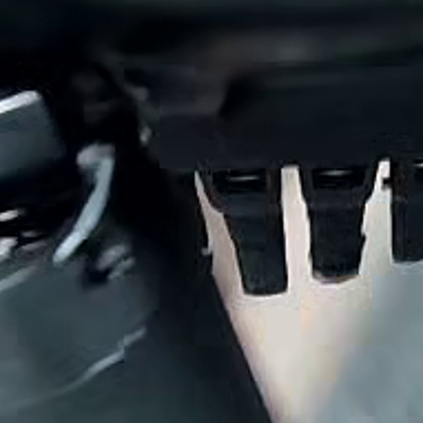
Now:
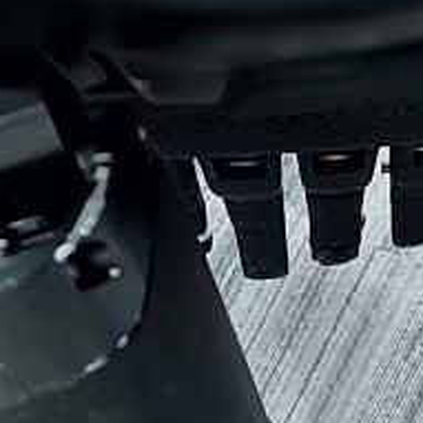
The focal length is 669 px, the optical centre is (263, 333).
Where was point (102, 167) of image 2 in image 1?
on the gripper
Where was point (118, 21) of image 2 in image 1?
on the gripper
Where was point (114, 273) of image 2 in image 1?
on the gripper
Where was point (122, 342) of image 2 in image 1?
on the gripper
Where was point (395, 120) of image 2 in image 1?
on the gripper
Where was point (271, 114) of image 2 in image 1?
on the gripper
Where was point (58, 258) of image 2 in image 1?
on the gripper
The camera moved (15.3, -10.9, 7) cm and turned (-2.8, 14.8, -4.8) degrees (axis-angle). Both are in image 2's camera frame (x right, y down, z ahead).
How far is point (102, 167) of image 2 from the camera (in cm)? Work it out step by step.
In image 1: it moves with the camera, so can't triangulate
Estimated depth ≈ 6.3 cm
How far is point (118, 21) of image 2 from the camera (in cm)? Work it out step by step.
In image 1: it moves with the camera, so can't triangulate
Estimated depth ≈ 5.1 cm
